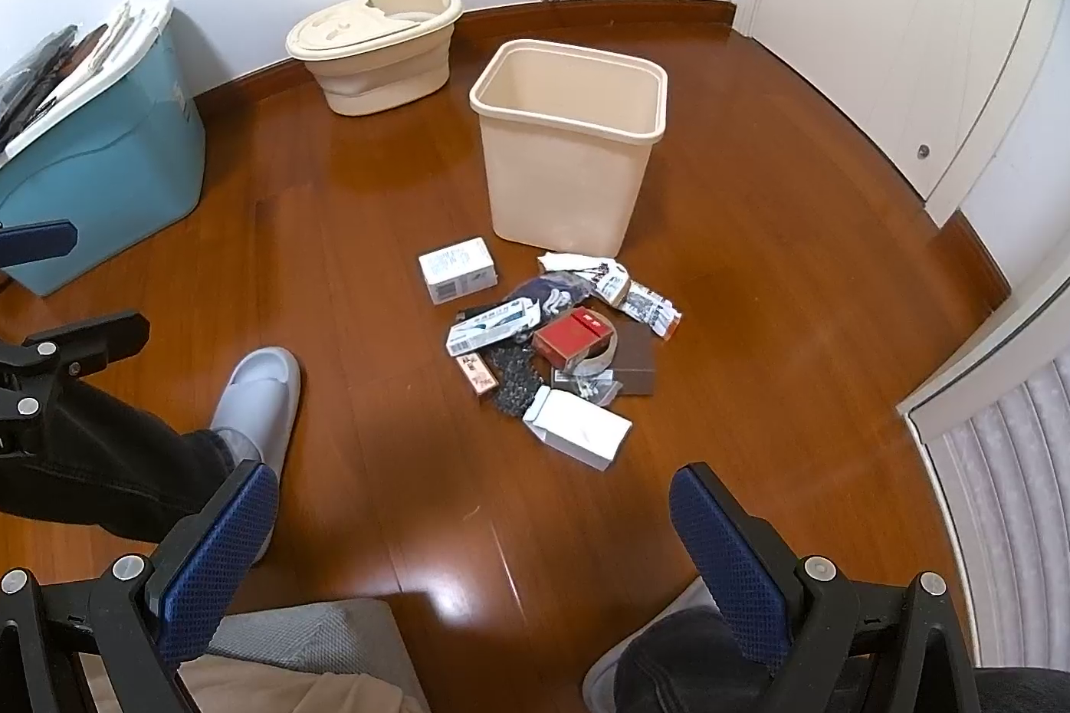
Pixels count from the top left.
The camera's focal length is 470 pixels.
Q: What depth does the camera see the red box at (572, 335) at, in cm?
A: 52.9
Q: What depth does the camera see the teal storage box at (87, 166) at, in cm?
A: 58.0
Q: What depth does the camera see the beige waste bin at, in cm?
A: 50.3
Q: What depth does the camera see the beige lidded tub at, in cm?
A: 73.0
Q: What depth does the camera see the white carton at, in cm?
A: 50.3
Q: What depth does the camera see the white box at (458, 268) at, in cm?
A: 61.6
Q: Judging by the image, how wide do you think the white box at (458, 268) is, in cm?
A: 9.3
